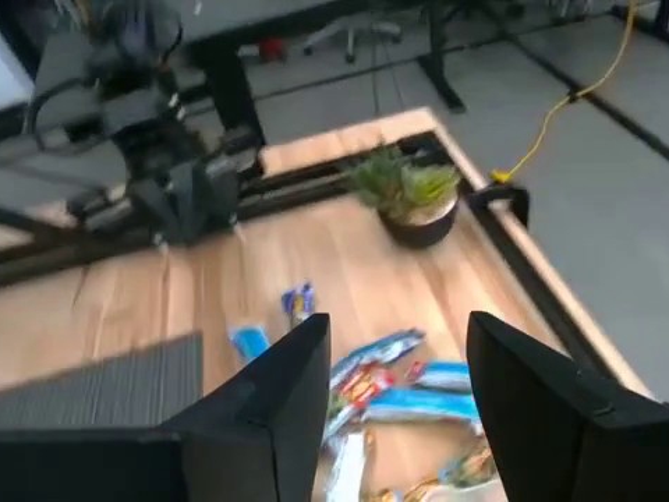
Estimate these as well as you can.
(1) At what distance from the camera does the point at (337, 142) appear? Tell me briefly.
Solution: Roughly 76.5 centimetres.
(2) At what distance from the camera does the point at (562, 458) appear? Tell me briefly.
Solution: Roughly 6.3 centimetres.
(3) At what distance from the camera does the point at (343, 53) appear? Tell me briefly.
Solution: Roughly 319.3 centimetres.
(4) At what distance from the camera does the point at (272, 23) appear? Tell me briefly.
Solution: Roughly 90.9 centimetres.
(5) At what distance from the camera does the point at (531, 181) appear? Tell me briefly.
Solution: Roughly 189.2 centimetres.
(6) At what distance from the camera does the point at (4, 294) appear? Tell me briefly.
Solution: Roughly 65.4 centimetres.
